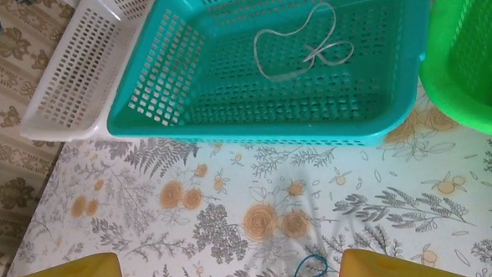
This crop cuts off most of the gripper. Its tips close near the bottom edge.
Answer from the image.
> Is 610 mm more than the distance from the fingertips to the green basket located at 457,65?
Yes
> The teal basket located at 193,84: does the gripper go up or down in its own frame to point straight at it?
It's down in the gripper's frame.
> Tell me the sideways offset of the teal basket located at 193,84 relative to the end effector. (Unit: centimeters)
That's 4.9 cm to the left.
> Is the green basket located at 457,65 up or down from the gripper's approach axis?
It's up.
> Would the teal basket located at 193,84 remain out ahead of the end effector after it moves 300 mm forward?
Yes
